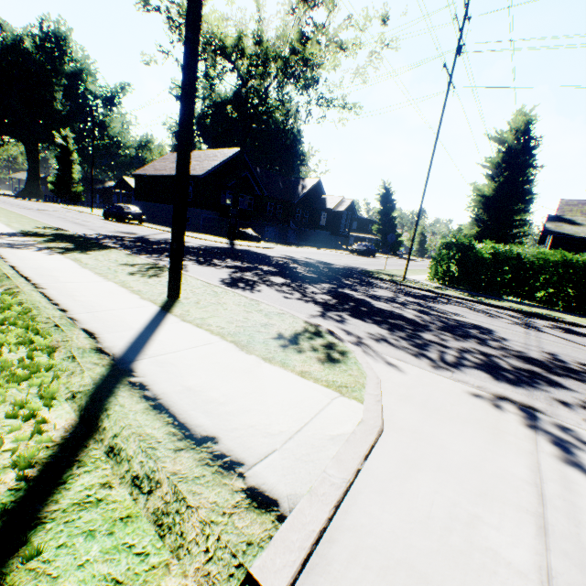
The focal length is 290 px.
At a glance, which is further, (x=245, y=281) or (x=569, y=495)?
(x=245, y=281)

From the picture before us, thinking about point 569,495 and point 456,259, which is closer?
point 569,495

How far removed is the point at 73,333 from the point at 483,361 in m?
5.76

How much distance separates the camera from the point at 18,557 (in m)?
1.29

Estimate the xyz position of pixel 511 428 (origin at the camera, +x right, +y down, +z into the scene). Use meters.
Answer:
(2.12, 1.31, 2.85)

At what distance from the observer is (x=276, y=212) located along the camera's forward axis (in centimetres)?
4241

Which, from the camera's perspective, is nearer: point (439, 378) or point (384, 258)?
point (439, 378)

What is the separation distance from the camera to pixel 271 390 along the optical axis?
2.76 metres

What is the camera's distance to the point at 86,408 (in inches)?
87.3

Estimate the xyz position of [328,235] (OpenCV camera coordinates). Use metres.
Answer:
(5.47, -8.89, 45.50)

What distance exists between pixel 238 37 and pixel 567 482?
1170 inches

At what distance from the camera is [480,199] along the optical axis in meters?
18.2

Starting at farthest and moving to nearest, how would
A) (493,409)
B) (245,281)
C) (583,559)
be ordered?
(245,281) → (493,409) → (583,559)

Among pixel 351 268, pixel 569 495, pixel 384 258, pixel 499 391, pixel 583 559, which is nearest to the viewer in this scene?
pixel 583 559

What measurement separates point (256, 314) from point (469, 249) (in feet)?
46.6

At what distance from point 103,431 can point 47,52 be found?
104209 mm

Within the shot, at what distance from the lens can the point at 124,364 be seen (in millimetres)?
2797

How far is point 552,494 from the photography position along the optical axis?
2057 millimetres

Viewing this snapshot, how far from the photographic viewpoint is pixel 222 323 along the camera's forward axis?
4.33 m

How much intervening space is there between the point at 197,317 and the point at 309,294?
13.2 ft

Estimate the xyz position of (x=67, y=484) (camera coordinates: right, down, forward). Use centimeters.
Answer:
(-127, 108, 165)

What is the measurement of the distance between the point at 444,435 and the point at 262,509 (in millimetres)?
1770

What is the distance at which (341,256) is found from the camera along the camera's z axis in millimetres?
27891
